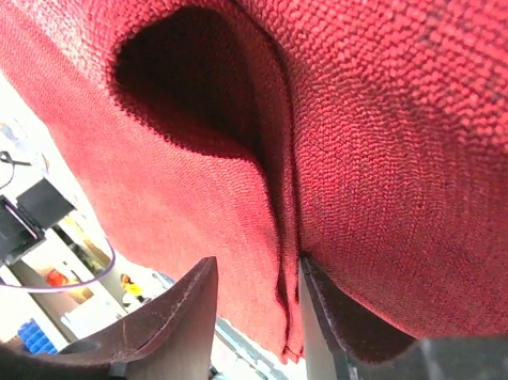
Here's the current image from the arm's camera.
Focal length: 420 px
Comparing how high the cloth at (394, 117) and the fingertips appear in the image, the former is higher.
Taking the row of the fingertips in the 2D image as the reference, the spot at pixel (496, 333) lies below it.
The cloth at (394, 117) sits 3.6 inches from the gripper's fingertips.
